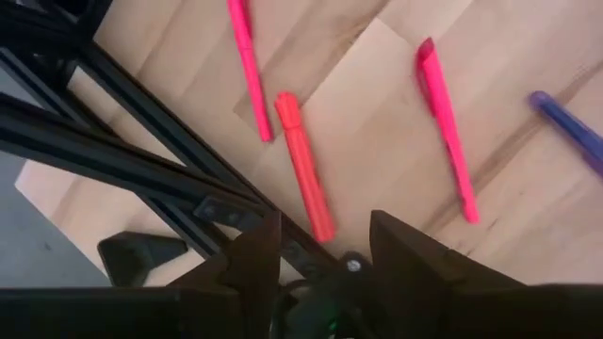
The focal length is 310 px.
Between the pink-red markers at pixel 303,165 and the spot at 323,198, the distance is 0.031 m.
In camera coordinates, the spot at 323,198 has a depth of 0.245 m.
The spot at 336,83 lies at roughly 0.236 m from the camera.
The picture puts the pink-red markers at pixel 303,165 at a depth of 0.238 m.
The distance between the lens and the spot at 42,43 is 0.242 m.
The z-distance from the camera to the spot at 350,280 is 0.229 m.
